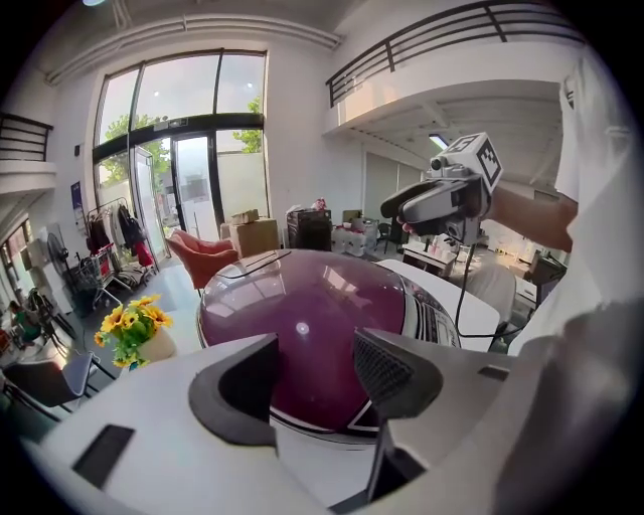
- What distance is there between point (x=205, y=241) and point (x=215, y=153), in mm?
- 1790 millimeters.
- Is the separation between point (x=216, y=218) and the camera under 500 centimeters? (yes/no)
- Yes.
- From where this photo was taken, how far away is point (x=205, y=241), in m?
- 1.72 meters.
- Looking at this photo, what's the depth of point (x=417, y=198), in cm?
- 16 centimeters.
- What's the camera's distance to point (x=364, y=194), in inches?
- 149 inches.
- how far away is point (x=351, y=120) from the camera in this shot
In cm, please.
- 203 centimeters.
